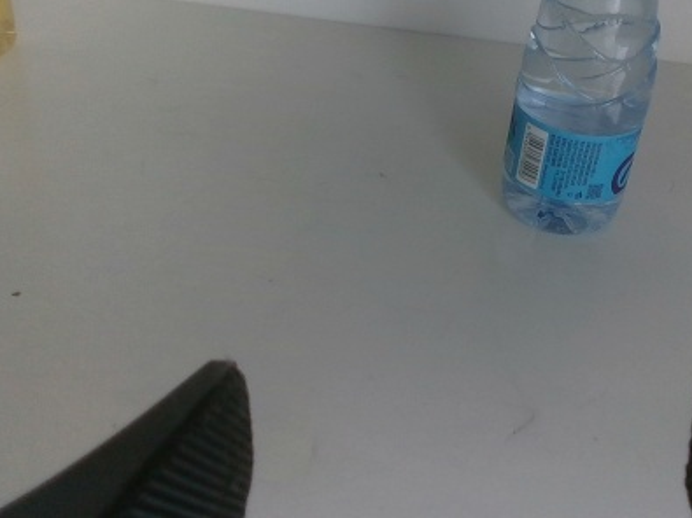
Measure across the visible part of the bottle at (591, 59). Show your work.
Real size ≈ 6.1 cm
Endpoints: (527, 44), (653, 74)
Apparent size = √((653 - 527)² + (74 - 44)²) = 130 px
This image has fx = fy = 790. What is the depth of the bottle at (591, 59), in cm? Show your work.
Depth = focal length · real size / apparent size = 790 · 6.1 / 130 = 37.1 cm
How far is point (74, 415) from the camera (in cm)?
29.0
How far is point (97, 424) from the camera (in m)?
0.288
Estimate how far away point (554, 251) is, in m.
0.411
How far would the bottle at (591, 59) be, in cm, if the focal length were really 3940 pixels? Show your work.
Depth = focal length · real size / apparent size = 3940 · 6.1 / 130 = 184.9 cm
